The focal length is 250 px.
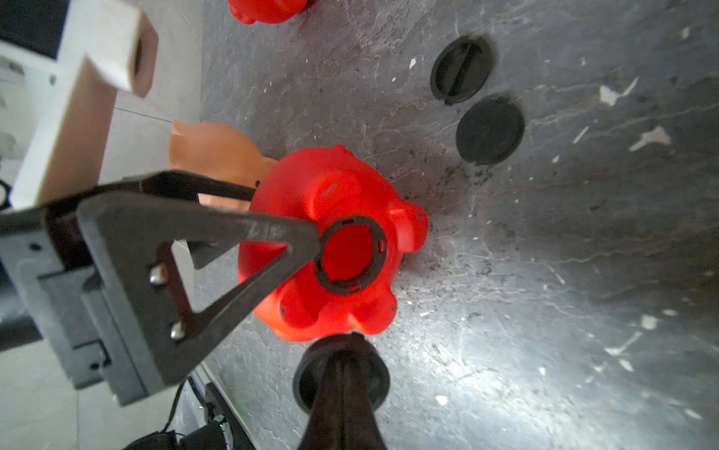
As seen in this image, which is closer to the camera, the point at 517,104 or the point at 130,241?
the point at 130,241

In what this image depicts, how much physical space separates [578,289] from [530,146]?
71 mm

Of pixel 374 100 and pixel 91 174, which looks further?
pixel 374 100

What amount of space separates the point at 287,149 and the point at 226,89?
0.683ft

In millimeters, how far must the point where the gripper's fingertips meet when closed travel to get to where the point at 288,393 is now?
246

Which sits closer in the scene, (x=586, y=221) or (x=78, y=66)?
(x=78, y=66)

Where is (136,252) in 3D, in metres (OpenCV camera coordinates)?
(-0.065, 0.008, 0.078)

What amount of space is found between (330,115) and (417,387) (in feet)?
0.735

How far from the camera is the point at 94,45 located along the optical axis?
0.089 metres

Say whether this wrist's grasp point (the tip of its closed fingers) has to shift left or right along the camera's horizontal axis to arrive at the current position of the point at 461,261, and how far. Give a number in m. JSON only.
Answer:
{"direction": "right", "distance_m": 0.072}

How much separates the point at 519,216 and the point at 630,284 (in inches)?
1.95

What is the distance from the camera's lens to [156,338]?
0.084 meters

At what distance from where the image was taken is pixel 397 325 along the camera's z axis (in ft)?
0.628

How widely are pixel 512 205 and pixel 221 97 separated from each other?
44.9 centimetres

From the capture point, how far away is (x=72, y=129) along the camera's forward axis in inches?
3.69

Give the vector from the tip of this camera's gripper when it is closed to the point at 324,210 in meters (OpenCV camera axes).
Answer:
(-0.011, -0.057, 0.027)

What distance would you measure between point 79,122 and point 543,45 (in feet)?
0.698

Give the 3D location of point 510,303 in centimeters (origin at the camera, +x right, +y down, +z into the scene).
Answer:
(9.2, 4.1, 14.1)

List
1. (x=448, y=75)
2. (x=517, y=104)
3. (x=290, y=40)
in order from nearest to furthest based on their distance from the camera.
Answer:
(x=517, y=104) → (x=448, y=75) → (x=290, y=40)

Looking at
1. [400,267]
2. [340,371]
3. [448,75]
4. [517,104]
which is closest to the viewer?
[340,371]

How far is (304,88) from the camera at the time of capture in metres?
0.267

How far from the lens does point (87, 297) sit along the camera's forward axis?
0.254 feet

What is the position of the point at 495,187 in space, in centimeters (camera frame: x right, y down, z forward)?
(8.7, -2.1, 14.5)

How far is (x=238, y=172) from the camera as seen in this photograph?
0.248 meters

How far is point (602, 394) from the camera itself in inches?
4.58

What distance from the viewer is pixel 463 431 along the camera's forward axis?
0.159m

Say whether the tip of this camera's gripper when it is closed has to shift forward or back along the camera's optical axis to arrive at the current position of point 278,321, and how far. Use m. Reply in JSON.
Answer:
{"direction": "forward", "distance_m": 0.022}
